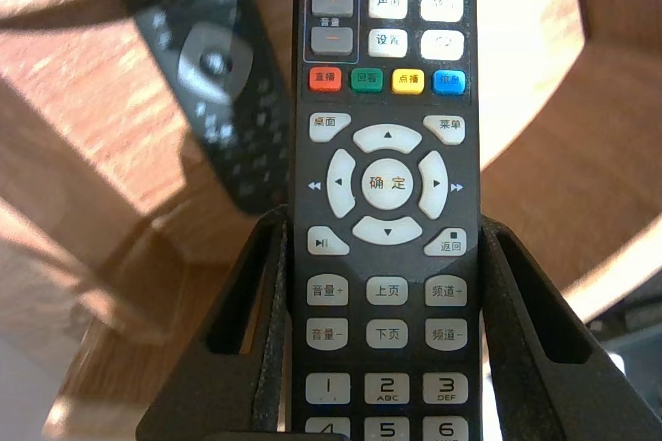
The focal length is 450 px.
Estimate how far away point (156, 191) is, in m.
0.241
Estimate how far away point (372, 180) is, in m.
0.096
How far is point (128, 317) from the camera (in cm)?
20.0
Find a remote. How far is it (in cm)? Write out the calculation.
Location: (384, 204)
Edge pixels: (292, 232), (478, 232)
Apparent size = 478 - 292 = 186 px
Physical size: about 4.0 cm
Distance from the camera = focal length * physical size / apparent size = 450 * 4.0 / 186 = 9.7 cm
